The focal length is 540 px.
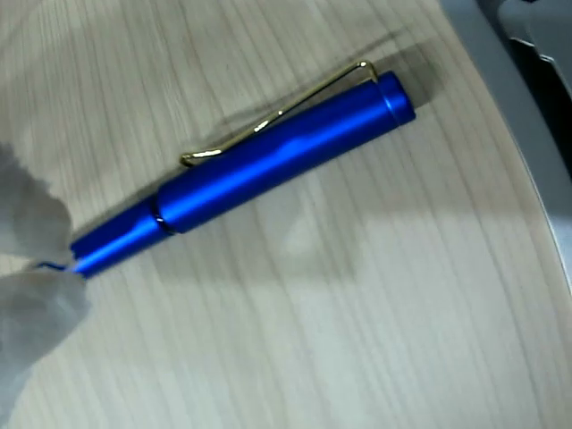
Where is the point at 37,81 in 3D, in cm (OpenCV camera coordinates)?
(-10.6, -5.6, 17.1)

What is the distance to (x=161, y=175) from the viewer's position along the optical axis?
0.137 meters

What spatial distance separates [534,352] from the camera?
0.340 feet

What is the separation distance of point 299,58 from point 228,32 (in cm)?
2.5

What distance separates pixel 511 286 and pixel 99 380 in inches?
4.47

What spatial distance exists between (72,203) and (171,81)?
0.049 m

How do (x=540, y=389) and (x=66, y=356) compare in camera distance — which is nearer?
(x=540, y=389)

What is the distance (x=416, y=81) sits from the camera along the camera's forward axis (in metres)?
0.114

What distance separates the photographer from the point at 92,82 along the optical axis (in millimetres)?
156

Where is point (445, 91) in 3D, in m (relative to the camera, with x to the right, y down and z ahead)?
(0.030, -0.030, 0.112)

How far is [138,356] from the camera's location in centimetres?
13.2

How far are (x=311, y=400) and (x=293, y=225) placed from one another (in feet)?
0.133

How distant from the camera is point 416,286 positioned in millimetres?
112

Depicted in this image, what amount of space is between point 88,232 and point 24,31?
117 millimetres

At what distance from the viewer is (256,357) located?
12.1 centimetres

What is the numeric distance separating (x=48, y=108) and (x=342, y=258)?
0.122 m

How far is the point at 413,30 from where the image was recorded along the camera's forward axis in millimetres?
116

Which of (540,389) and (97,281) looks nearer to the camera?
(540,389)

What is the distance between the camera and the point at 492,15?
0.110 meters

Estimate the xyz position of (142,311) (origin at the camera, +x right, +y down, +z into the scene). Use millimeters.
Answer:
(-44, 22, 132)
